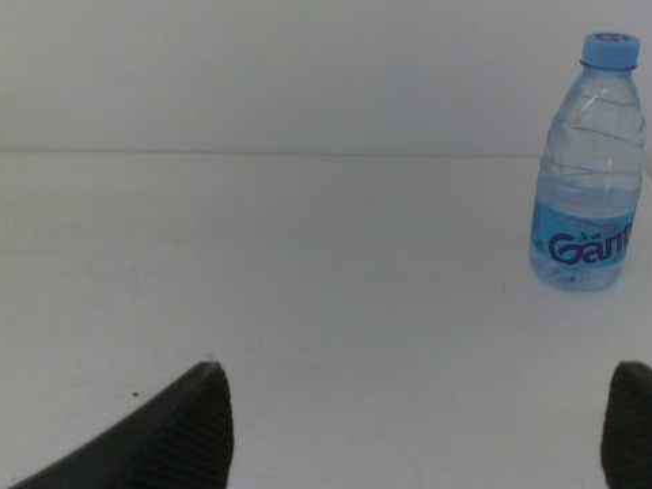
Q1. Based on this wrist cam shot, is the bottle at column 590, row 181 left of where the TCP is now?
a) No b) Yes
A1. a) No

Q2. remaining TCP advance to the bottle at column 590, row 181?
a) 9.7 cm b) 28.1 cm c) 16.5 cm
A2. b) 28.1 cm

